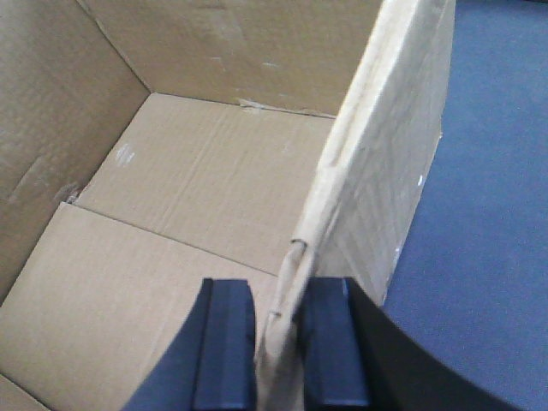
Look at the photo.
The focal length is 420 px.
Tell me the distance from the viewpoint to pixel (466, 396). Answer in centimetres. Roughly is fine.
6 centimetres.
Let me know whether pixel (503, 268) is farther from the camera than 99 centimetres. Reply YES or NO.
NO.
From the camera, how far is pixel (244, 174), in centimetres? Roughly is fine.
35 centimetres.
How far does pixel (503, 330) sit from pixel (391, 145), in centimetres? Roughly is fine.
37 centimetres.
